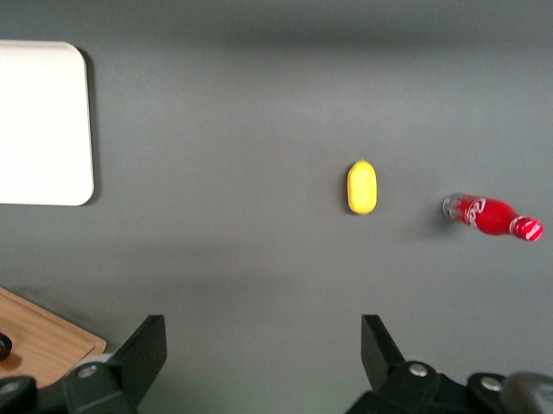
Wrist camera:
Can you measure pixel (56, 131) to pixel (206, 167), in m? Tell me briefly.
Straight-line distance, pixel (56, 131) to pixel (206, 167): 0.260 metres.
What's the camera depth reading for pixel (41, 59), in m? Tell me briefly.
The range from the camera to pixel (41, 59) is 0.540 metres.
What depth would a depth sensor at the camera report for pixel (56, 131), in m? Use a full sentence.
From the look of it, pixel (56, 131) is 0.560 metres from the camera.
